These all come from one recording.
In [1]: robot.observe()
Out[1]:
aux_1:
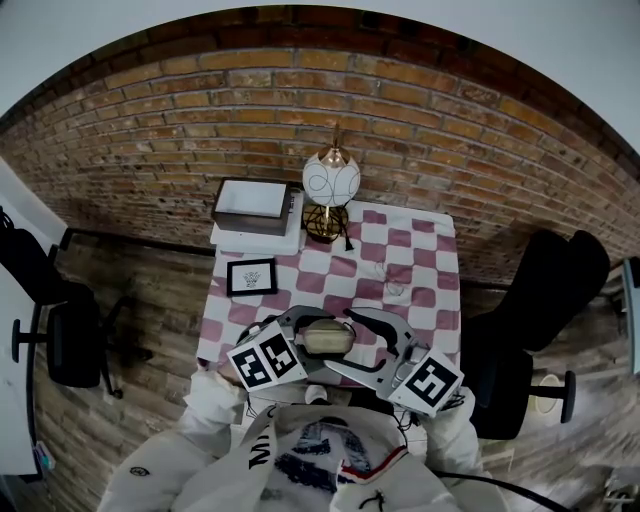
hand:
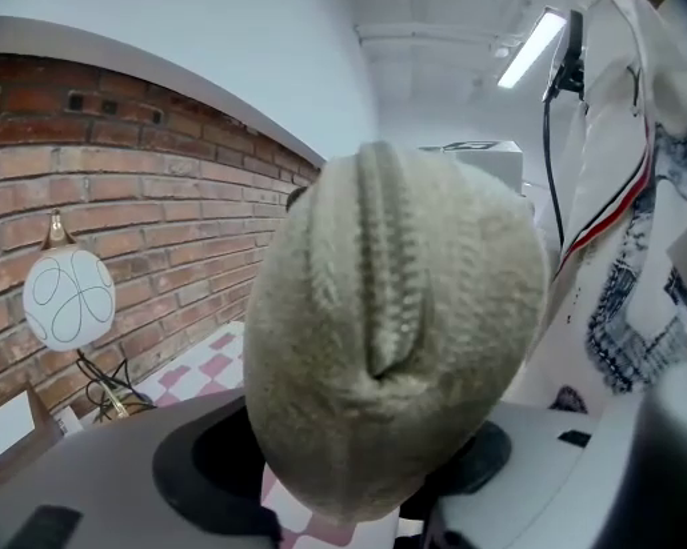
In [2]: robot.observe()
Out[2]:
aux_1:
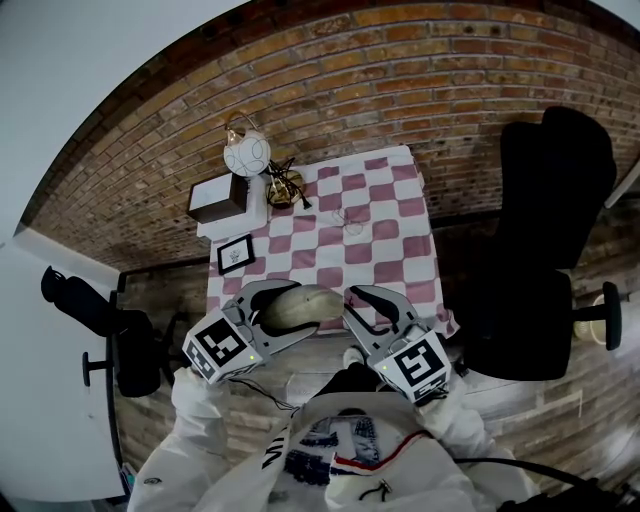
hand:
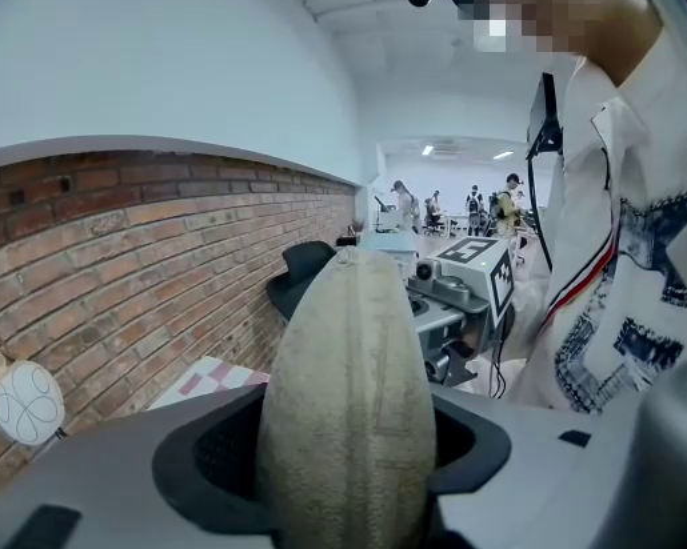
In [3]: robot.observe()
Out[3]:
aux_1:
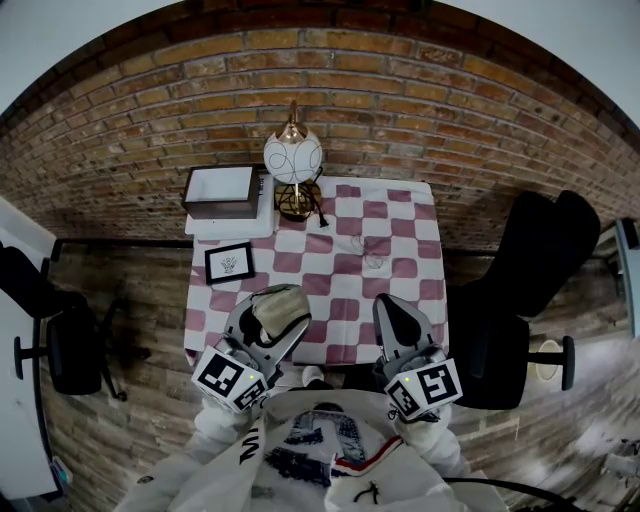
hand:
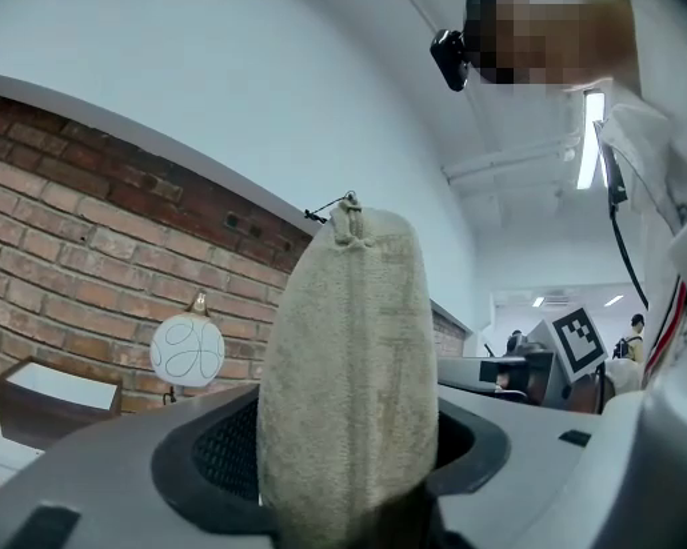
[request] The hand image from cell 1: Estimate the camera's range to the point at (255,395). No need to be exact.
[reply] 65mm
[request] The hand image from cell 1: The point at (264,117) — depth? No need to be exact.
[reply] 501mm
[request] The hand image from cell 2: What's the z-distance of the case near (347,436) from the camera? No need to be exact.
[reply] 66mm
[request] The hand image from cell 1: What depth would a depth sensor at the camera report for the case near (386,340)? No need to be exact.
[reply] 54mm
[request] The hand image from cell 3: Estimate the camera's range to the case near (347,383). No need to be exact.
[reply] 73mm
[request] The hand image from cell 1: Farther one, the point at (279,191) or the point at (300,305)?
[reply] the point at (279,191)
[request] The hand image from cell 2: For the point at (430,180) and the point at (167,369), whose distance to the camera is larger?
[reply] the point at (430,180)
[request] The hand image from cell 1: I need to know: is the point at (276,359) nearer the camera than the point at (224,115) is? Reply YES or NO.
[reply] YES
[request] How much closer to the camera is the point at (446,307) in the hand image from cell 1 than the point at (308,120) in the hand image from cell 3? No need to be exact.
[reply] 526mm
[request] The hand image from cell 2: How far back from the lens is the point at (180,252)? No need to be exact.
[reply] 531mm
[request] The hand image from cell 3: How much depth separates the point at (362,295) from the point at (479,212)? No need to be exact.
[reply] 2365mm
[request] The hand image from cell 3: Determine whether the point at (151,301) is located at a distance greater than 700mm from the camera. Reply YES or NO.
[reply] NO
